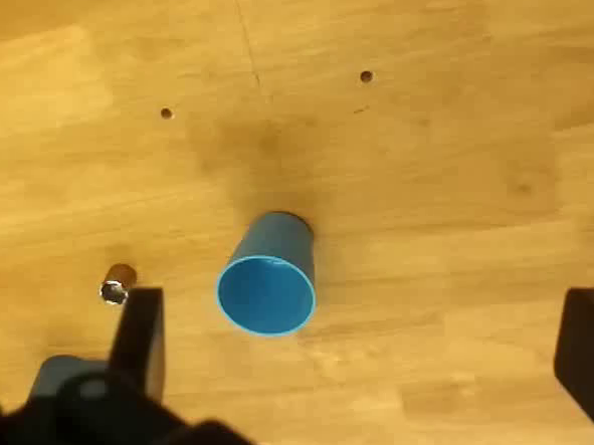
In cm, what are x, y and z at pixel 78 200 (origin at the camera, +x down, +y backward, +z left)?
(-2.0, -64.0, 19.3)

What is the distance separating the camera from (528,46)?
0.518 meters

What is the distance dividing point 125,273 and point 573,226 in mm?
377

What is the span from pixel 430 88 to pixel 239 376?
1.121 ft

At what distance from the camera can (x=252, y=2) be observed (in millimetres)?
526

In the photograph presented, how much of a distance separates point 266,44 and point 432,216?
0.188m

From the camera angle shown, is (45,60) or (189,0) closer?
(189,0)

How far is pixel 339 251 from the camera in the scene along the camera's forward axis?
62.6 centimetres

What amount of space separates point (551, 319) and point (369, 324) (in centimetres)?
15.0

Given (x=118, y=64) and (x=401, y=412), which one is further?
(x=401, y=412)

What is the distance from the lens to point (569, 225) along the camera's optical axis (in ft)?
1.915

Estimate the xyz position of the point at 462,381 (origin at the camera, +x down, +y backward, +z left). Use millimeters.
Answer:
(144, -680, -149)

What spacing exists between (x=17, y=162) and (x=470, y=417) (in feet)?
1.555

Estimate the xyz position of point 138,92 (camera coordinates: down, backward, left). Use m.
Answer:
(-0.103, -0.576, 0.126)

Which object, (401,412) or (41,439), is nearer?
(41,439)

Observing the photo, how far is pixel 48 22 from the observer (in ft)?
1.823

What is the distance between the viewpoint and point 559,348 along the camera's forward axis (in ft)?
0.557

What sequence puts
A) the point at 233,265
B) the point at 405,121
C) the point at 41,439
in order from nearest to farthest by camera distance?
the point at 41,439 < the point at 405,121 < the point at 233,265

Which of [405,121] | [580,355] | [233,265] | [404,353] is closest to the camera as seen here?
[580,355]

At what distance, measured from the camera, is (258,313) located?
0.580 meters

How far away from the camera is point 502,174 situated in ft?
1.867

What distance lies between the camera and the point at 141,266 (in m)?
0.668

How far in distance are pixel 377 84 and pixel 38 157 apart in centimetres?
29.4
